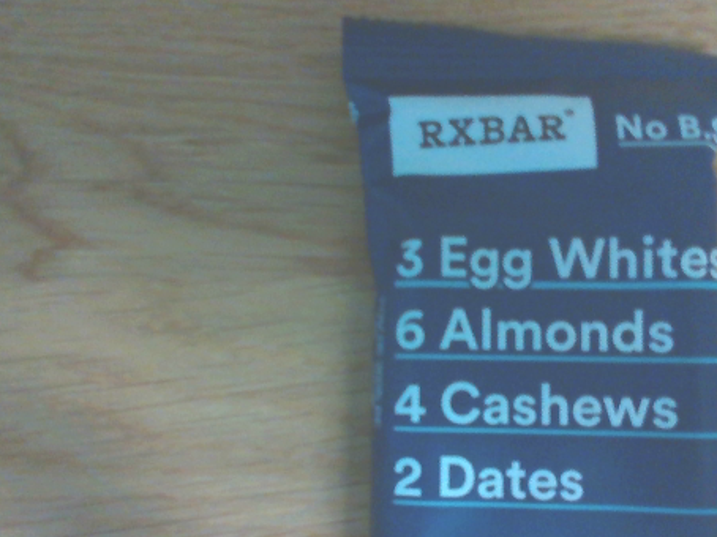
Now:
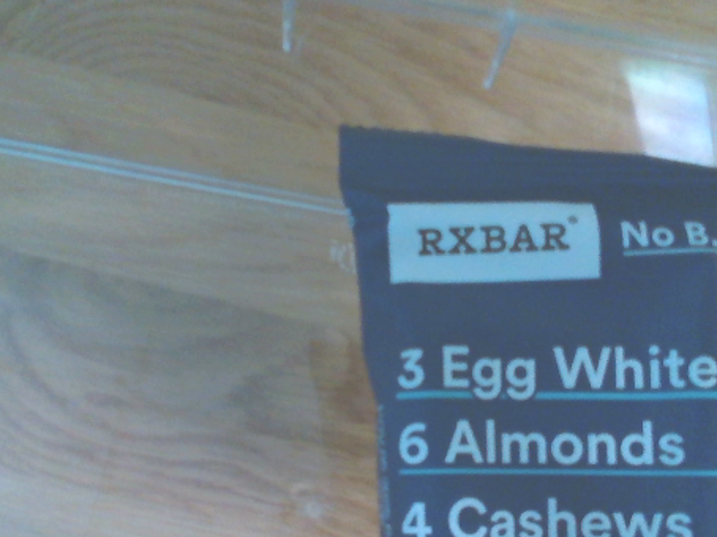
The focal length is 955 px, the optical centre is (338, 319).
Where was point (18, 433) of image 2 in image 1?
out of view
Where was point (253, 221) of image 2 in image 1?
out of view
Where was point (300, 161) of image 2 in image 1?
out of view
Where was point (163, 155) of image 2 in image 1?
out of view
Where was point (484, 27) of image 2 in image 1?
out of view
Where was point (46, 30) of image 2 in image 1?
out of view
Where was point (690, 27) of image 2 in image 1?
out of view
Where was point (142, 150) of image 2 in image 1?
out of view
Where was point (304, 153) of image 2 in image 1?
out of view
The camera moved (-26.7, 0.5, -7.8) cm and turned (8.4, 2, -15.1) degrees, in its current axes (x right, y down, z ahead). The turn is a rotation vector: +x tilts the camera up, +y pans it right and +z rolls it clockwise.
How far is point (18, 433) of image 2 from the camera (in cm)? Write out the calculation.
Same point in image 1: out of view, so can't triangulate
Estimated depth ~ 24.6 cm
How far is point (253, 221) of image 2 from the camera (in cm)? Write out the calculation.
Same point in image 1: out of view, so can't triangulate
Estimated depth ~ 25.5 cm
